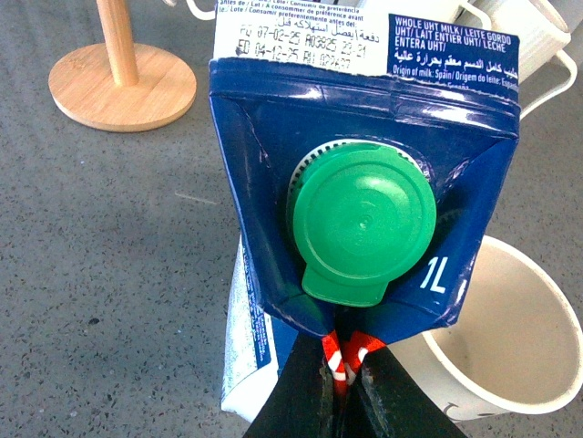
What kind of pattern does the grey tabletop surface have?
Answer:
Small dark speckles
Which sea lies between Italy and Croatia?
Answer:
The Adriatic Sea lies between Italy and Croatia.
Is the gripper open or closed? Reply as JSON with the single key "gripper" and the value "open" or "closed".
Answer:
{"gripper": "closed"}
Check whether the distance from the camera to the spot at (56, 242) exceeds 10cm. (Y/N)
Answer:
Y
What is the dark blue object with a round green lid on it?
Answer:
It is a carton of milk.
